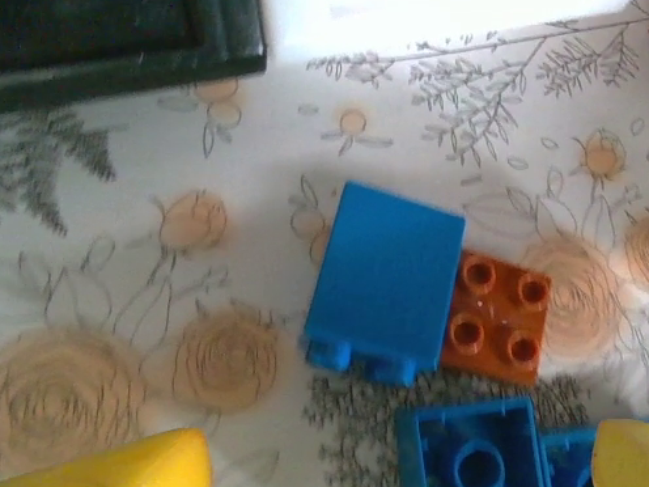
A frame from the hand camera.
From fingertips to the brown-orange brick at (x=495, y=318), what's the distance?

5.3 cm.

